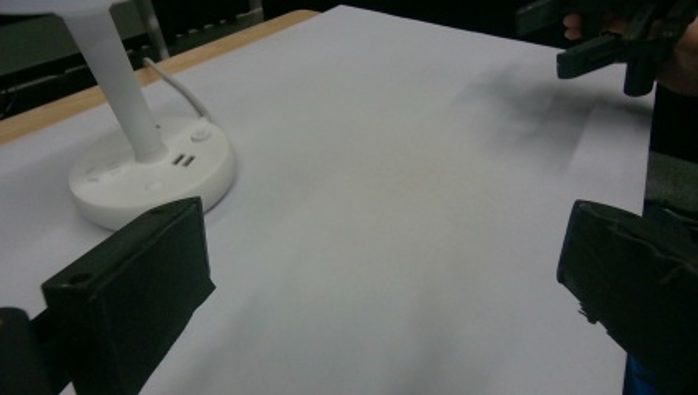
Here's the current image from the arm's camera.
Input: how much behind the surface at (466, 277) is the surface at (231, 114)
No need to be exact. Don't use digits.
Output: Fifteen centimetres.
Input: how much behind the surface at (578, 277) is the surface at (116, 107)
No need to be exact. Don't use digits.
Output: Fifteen centimetres.
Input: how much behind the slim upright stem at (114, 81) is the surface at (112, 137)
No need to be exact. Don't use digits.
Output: Seven centimetres.
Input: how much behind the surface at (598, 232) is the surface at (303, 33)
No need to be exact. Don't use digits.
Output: Forty-eight centimetres.
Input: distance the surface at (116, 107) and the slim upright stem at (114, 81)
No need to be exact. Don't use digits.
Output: Two centimetres.
